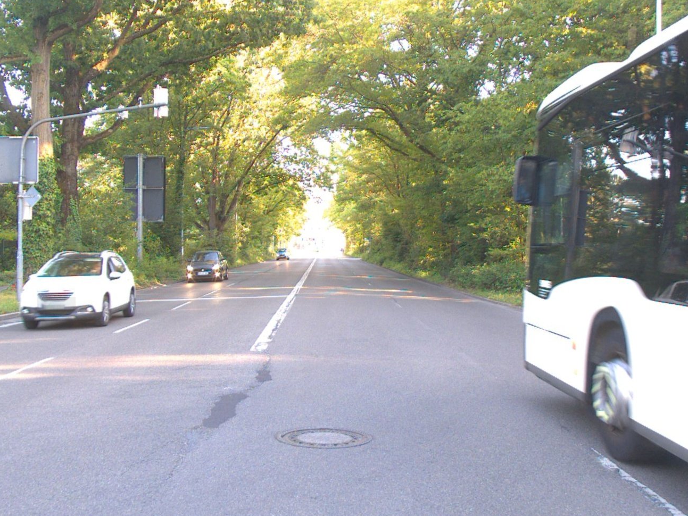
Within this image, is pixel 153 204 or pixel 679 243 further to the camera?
pixel 153 204

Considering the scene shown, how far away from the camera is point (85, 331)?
17.1 metres

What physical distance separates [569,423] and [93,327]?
41.0 ft

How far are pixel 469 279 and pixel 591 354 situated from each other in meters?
26.1

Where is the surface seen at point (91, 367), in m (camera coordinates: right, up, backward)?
(-3.29, -1.37, -11.22)

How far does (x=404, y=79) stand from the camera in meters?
41.7

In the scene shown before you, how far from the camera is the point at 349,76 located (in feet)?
142

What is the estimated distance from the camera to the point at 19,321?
67.0 feet

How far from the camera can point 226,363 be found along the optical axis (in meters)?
11.3

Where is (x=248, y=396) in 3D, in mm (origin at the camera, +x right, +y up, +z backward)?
(-970, -1331, -8722)

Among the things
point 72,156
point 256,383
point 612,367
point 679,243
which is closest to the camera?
point 679,243

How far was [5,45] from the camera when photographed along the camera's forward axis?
26750 mm

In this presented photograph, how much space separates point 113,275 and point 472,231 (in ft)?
65.1

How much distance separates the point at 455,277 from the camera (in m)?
36.3

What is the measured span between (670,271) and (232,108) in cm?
5761

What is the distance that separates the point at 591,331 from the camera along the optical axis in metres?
6.92

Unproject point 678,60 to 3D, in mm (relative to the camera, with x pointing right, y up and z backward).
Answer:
(2150, 1213, -5524)

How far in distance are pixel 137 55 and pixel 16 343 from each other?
18191 millimetres

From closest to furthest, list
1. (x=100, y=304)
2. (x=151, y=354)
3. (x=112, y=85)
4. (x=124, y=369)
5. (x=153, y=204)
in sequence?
(x=124, y=369)
(x=151, y=354)
(x=100, y=304)
(x=112, y=85)
(x=153, y=204)

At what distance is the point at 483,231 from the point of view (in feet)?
114

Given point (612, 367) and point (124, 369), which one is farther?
point (124, 369)

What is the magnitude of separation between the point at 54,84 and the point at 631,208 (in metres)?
28.9

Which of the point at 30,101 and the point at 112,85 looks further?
the point at 112,85
